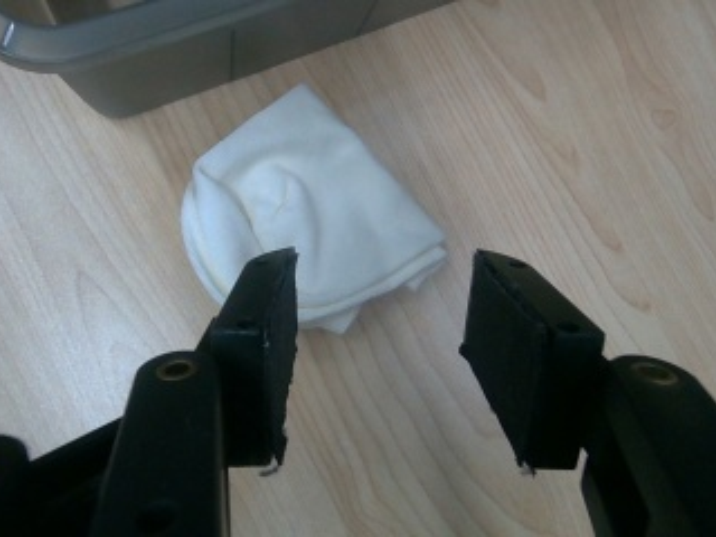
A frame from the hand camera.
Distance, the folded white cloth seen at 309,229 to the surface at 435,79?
10.1cm
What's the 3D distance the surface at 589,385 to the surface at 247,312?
5.4cm
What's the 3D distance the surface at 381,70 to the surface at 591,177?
11.6cm
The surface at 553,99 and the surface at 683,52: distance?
8.3cm
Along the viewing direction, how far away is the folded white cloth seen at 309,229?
18.1cm
